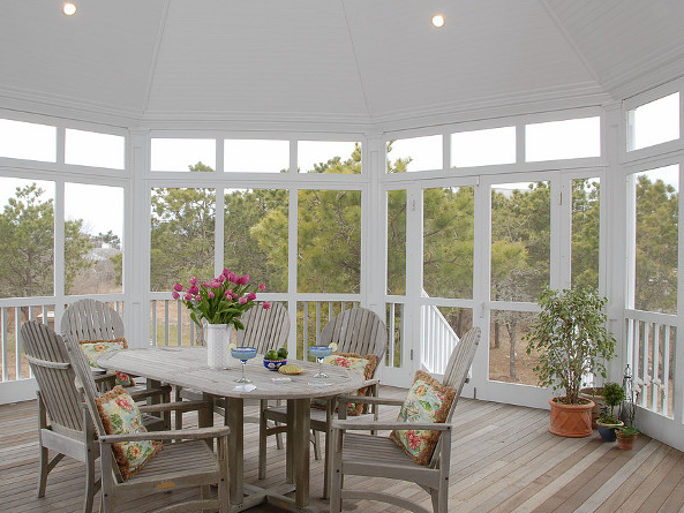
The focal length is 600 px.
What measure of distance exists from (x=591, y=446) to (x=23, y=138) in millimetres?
5717

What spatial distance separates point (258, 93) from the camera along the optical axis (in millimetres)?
6289

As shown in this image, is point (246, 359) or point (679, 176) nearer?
point (246, 359)

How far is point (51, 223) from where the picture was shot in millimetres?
6005

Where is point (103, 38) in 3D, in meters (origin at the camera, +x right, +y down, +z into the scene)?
(-2.20, -2.01, 5.58)

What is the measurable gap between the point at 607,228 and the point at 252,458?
11.8ft

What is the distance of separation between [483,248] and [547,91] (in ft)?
5.20

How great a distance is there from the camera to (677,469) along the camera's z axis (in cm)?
403

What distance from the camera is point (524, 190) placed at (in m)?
5.72

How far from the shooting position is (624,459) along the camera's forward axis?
428 centimetres

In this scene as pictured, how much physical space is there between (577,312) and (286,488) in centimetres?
271

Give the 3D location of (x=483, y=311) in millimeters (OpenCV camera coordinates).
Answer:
(1401, 546, 5908)

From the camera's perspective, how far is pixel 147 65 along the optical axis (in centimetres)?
599

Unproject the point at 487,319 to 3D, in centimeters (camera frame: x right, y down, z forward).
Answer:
(143, 63, 590)

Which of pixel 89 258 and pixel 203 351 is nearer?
pixel 203 351

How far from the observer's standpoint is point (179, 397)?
3.84m

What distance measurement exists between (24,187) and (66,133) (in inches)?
26.9

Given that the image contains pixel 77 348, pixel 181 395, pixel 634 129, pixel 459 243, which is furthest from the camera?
pixel 459 243

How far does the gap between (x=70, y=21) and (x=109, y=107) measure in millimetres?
1024

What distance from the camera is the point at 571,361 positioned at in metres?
4.85

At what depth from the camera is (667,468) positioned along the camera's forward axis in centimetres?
407

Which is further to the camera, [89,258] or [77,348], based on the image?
[89,258]

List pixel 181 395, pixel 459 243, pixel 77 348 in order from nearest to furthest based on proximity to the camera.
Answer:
pixel 77 348 < pixel 181 395 < pixel 459 243
